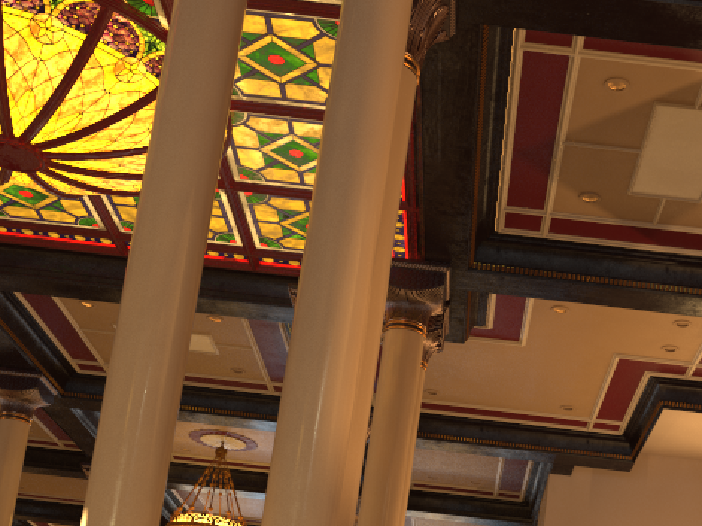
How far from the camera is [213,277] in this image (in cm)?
1300

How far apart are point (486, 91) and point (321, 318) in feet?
11.4

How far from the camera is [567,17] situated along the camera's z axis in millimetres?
8146

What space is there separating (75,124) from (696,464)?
10084mm

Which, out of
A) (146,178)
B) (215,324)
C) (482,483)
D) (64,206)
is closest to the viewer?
(146,178)

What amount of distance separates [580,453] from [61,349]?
6361 millimetres

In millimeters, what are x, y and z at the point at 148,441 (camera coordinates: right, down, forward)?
(-937, 817, 6121)

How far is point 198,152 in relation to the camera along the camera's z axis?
6708 mm

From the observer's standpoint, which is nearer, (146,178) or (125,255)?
(146,178)

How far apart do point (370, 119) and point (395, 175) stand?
2.97 ft

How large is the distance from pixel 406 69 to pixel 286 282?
534 cm

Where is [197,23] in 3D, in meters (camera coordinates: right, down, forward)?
(-0.75, -1.11, 6.95)

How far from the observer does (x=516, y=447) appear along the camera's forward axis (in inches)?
632

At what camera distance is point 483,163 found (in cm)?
1021

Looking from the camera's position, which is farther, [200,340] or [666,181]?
[200,340]

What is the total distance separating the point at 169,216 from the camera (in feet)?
21.5

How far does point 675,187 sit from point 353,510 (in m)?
4.62

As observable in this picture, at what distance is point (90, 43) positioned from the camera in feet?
30.5

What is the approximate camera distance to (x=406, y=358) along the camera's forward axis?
11275 millimetres

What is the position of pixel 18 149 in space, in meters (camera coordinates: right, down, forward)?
(-2.36, -0.74, 10.04)

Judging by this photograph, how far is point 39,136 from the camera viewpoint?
391 inches

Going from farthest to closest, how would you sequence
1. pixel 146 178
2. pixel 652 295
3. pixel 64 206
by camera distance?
pixel 64 206 > pixel 652 295 > pixel 146 178

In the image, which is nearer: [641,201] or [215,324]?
[641,201]
